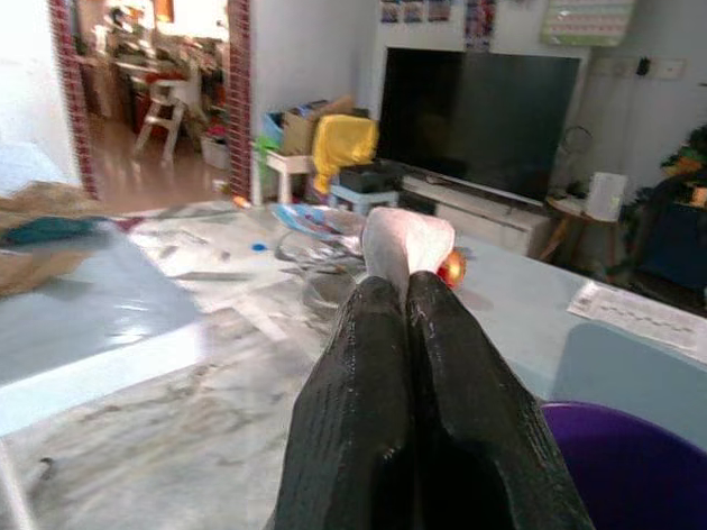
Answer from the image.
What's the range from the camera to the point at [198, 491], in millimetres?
1081 mm

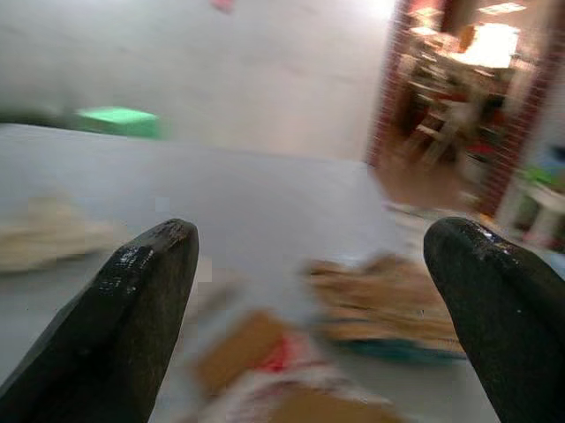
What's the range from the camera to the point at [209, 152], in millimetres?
848 mm

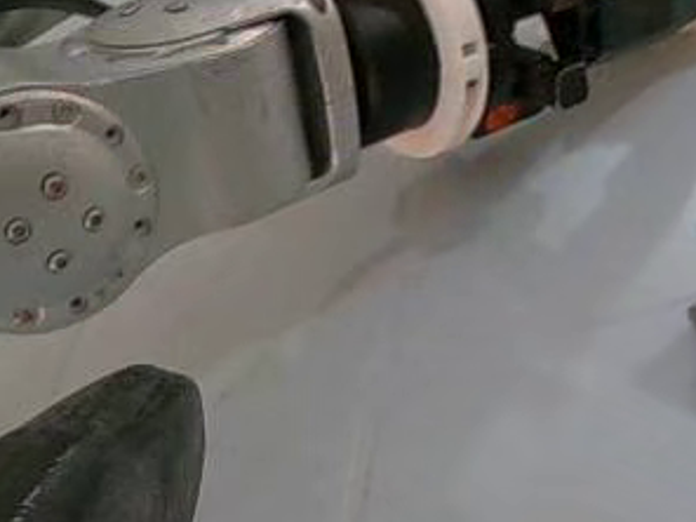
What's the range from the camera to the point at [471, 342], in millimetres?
255 mm

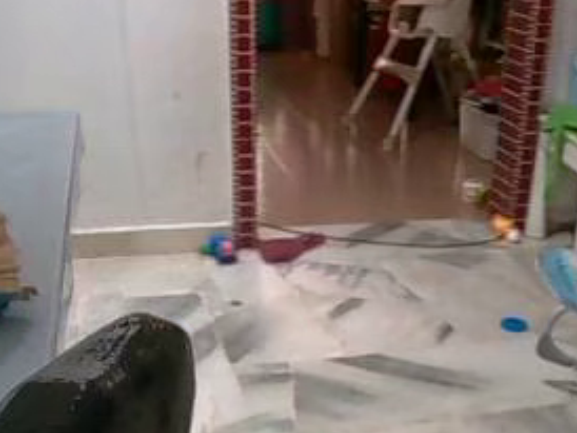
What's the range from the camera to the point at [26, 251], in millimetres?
587 mm

